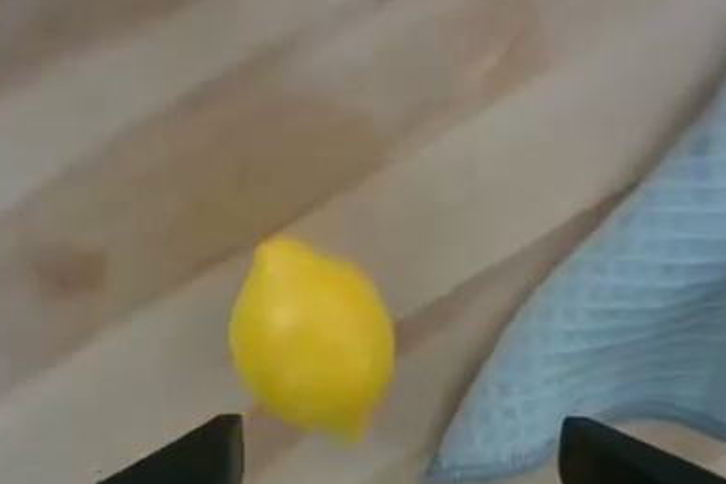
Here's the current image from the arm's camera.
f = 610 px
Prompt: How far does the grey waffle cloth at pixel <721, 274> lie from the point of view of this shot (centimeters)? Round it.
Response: 19cm

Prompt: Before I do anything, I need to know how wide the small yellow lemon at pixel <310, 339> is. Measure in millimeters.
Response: 45mm

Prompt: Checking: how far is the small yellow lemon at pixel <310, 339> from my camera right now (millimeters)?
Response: 153mm

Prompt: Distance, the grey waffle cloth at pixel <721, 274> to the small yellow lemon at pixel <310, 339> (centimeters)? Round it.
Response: 14cm

